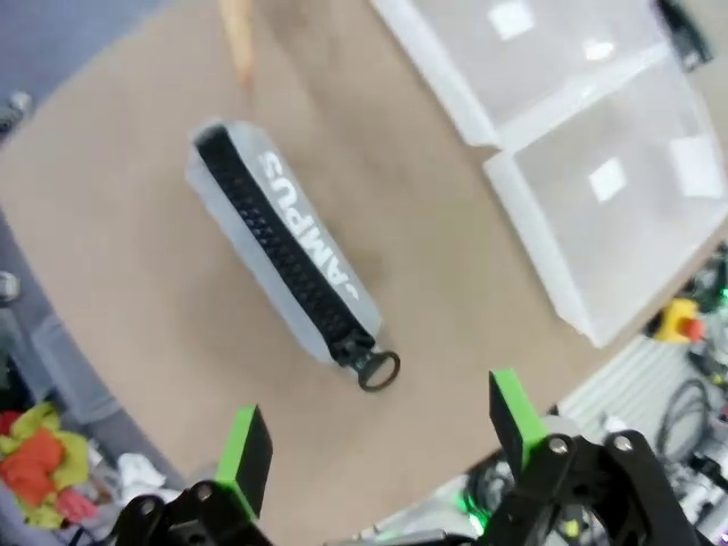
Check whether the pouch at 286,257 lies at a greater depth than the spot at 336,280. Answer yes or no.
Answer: No
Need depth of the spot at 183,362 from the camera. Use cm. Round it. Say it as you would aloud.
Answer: Thirty-seven centimetres
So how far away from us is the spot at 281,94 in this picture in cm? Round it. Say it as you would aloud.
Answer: Thirty-four centimetres
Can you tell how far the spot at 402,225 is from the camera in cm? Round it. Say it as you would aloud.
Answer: Thirty-eight centimetres
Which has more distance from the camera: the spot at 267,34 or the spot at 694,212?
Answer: The spot at 694,212
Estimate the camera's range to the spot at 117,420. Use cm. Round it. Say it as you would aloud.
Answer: One hundred twenty-one centimetres
